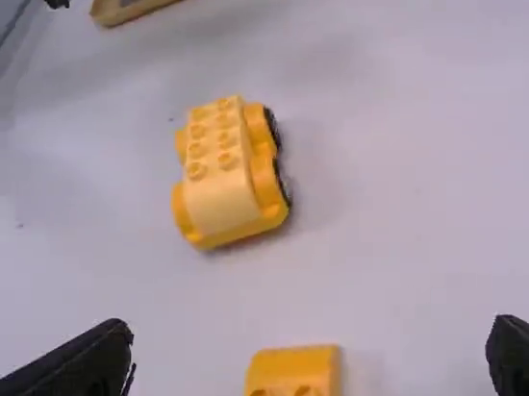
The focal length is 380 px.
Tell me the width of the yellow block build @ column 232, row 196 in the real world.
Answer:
Just about 5.0 cm.
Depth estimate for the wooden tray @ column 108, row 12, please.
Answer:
Close to 46.8 cm.
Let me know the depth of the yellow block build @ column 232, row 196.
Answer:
I'd say 18.1 cm.
